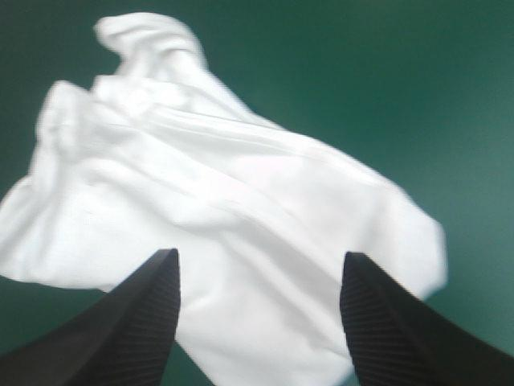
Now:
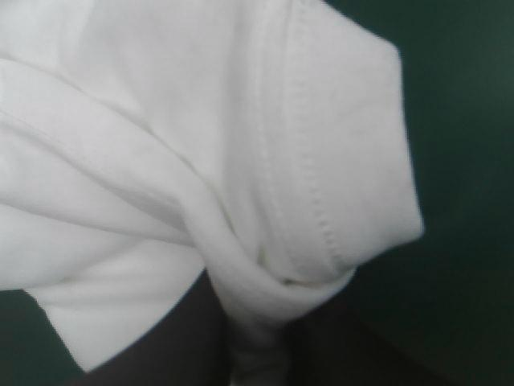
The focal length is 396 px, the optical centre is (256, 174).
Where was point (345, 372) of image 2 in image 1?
on the gripper
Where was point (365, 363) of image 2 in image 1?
on the gripper
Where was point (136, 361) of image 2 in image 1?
on the gripper
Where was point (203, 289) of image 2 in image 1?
on the gripper
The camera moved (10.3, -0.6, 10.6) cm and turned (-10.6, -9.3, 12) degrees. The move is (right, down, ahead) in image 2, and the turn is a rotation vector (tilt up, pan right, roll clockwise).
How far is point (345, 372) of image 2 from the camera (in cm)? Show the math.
Same point in image 1: it moves with the camera, so can't triangulate
Estimated depth ≈ 6.3 cm
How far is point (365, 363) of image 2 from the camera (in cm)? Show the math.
Same point in image 1: it moves with the camera, so can't triangulate
Estimated depth ≈ 6.5 cm
